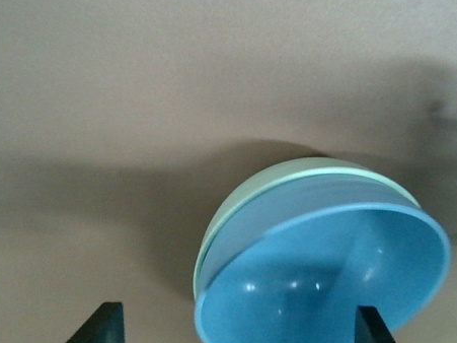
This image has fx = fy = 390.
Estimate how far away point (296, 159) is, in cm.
23.5
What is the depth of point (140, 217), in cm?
24.1
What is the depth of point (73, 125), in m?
0.210
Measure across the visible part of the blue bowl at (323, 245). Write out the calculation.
Real span ~ 11.9 cm
Opposite edges: (196, 328), (424, 212)
Span in pixels = sqrt((424 - 196)**2 + (328 - 212)**2) = 256 px
